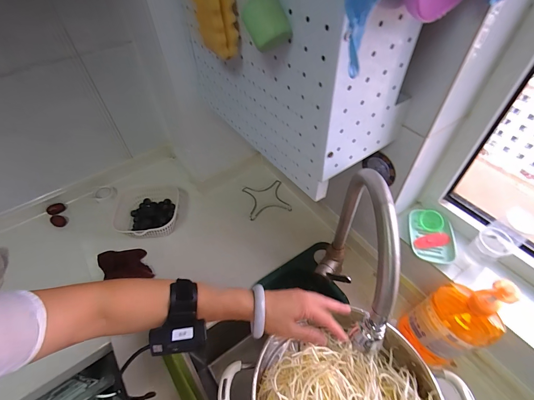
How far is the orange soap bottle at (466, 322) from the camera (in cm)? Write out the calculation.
Edge pixels: (409, 343), (518, 289)
Actual span ≈ 21.1 cm
Span in the image = √((518 − 409)² + (343 − 289)²) = 122 px
Focal length ≈ 280 px
Depth = focal length × actual span ÷ span in the image = 280 × 21.1 ÷ 122 = 48.4 cm
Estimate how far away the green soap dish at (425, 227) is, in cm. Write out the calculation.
Edge pixels: (432, 209), (432, 263)
Actual span ≈ 11.1 cm
Span in the image = 263 − 209 = 54 px
Depth = focal length × actual span ÷ span in the image = 280 × 11.1 ÷ 54 = 57.6 cm
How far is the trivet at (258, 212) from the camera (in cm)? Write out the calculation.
Edge pixels: (249, 217), (291, 207)
Actual span ≈ 13.6 cm
Span in the image = √((291 − 249)² + (217 − 207)²) = 43 px
Depth = focal length × actual span ÷ span in the image = 280 × 13.6 ÷ 43 = 88.6 cm
